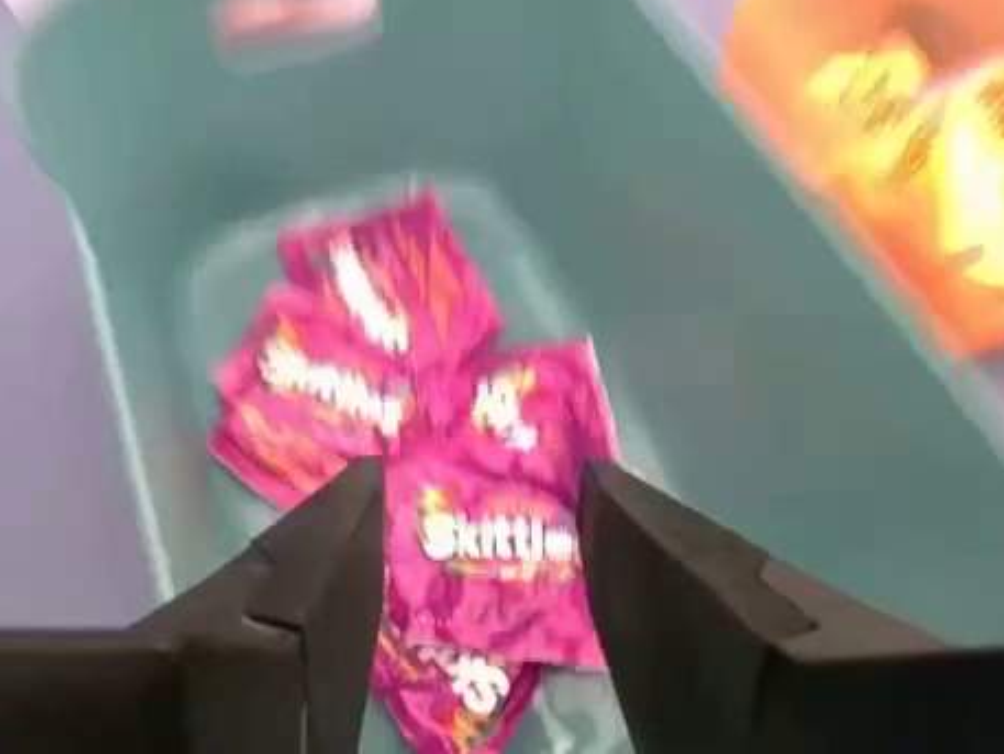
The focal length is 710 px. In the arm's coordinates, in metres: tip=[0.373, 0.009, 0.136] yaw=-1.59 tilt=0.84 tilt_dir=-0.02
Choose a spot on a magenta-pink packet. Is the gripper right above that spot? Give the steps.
Magenta-pink packet: pixel (385, 267)
Spot straight below the gripper: (460, 609)
Error right in the picture ≈ -0.027 m
Error up in the picture ≈ 0.136 m
Picture right, in the arm's axes = (cos(yaw), sin(yaw)) = (cos(-1.59), sin(-1.59)) = (-0.019, -1.000)
Picture up, in the arm's axes = (-sin(yaw), cos(yaw)) = (1.000, -0.019)
Move = error right × picture right + error up × picture up = -0.027 × (-0.019, -1.000) + 0.136 × (1.000, -0.019) = (0.137, 0.024) m
Goal = tip + move = (0.373, 0.009) + (0.137, 0.024) = (0.510, 0.033) m
Length of the move = √(0.137² + 0.024²) = 0.139 m
Lined up (within 0.02 m)? 0.139 ≥ 0.02, so no
